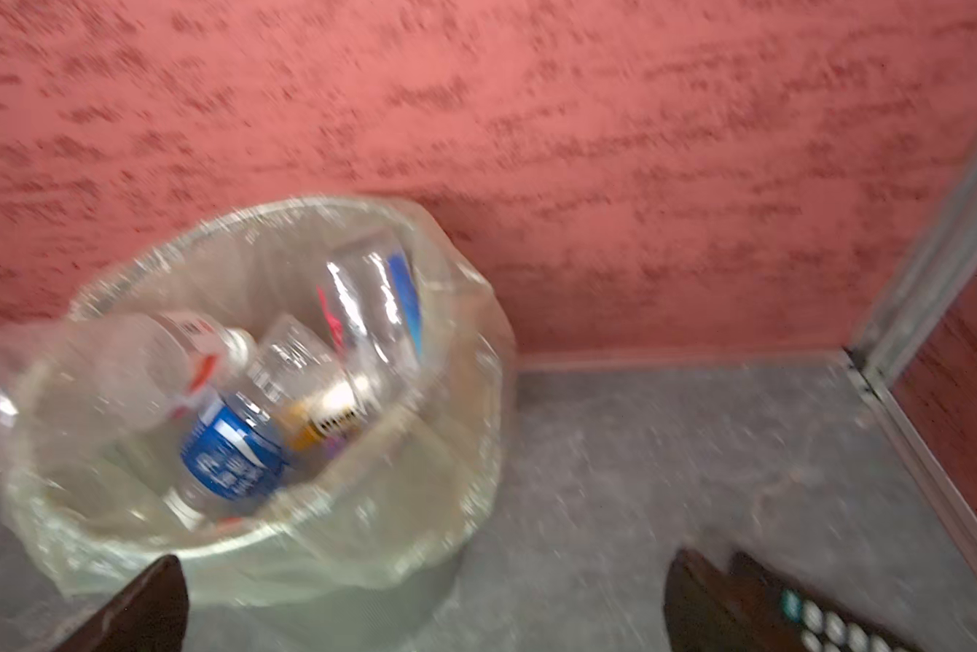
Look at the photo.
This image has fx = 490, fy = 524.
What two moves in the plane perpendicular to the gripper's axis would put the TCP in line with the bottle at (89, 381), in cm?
21.1 centimetres left, 10.0 centimetres down.

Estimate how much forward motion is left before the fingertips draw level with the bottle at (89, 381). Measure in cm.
Approximately 20.4 centimetres.

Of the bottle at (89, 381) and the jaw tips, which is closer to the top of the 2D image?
The bottle at (89, 381).

